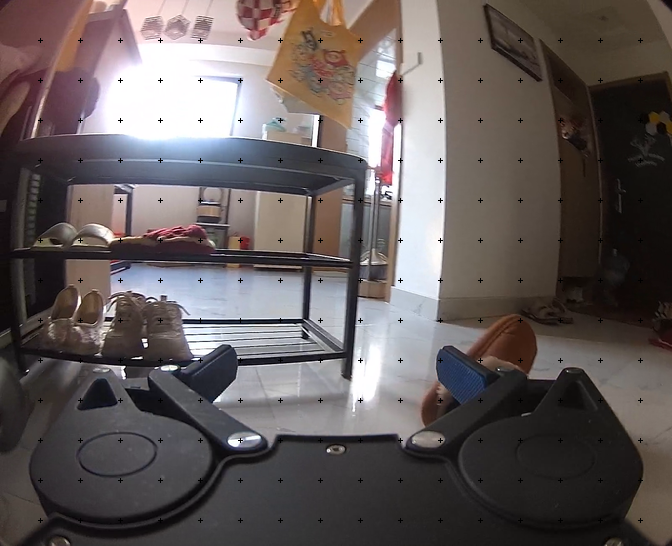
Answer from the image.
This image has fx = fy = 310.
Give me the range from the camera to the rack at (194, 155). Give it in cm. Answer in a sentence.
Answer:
The rack at (194, 155) appears at a camera distance of 50.0 cm.
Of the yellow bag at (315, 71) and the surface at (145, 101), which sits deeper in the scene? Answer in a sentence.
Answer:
Checking the yellow bag at (315, 71) against the surface at (145, 101), the farther from the camera turns out to be the surface at (145, 101).
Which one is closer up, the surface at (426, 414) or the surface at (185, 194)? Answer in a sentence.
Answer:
Of the surface at (426, 414) and the surface at (185, 194), nearest the camera position is the surface at (426, 414).
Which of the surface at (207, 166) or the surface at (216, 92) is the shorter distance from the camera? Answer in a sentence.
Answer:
The nearer to the camera, of the surface at (207, 166) and the surface at (216, 92), is the surface at (207, 166).
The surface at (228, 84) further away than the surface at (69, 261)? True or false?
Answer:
True.
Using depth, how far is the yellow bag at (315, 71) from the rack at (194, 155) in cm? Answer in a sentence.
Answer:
The 3D distance between the yellow bag at (315, 71) and the rack at (194, 155) comes to 50.0 cm.
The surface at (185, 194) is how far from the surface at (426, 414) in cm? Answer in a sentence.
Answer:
Going straight from the surface at (426, 414) to the surface at (185, 194) covers 321.3 cm.
